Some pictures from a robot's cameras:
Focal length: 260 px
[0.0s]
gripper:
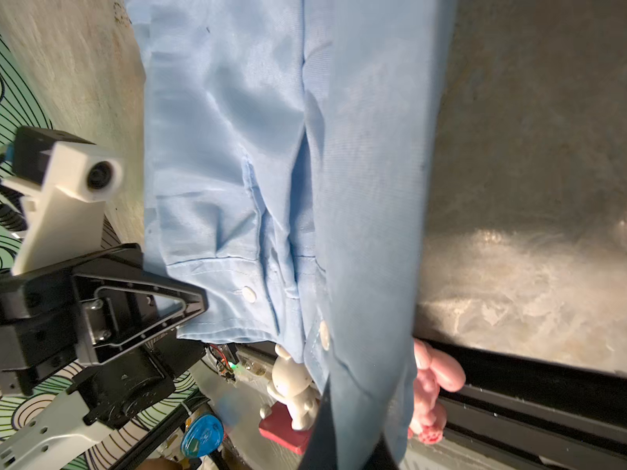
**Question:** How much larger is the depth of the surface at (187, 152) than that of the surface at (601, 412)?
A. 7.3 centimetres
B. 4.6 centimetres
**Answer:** A

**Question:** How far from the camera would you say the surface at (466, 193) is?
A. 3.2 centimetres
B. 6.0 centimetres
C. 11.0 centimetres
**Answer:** C

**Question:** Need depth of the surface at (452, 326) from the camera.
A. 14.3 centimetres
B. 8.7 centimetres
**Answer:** A

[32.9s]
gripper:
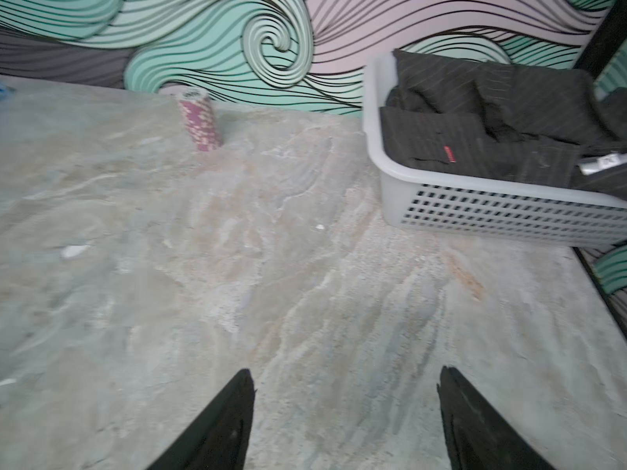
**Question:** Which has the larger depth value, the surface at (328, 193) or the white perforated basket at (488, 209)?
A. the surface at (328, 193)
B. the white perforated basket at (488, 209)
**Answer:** A

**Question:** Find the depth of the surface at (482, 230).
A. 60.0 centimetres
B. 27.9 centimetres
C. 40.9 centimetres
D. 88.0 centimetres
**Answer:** B

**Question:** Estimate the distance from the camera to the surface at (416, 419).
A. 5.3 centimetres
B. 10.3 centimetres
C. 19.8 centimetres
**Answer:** C

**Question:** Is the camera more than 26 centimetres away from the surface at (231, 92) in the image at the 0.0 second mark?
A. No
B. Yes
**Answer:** A

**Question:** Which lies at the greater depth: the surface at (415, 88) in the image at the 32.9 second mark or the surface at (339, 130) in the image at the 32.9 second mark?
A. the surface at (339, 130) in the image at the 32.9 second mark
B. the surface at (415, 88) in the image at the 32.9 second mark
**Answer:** A

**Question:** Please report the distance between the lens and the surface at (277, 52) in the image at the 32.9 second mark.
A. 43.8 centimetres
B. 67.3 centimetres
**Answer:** A

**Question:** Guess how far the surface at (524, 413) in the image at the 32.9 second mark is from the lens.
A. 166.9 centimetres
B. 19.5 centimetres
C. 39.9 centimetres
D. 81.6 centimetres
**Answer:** B

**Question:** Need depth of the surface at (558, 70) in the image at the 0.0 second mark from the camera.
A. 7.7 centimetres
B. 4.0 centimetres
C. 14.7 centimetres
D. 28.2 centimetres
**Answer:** A

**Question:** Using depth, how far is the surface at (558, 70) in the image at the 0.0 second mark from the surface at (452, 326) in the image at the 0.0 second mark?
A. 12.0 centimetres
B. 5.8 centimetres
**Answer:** A

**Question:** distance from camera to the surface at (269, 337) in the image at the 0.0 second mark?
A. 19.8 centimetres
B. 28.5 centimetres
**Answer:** A

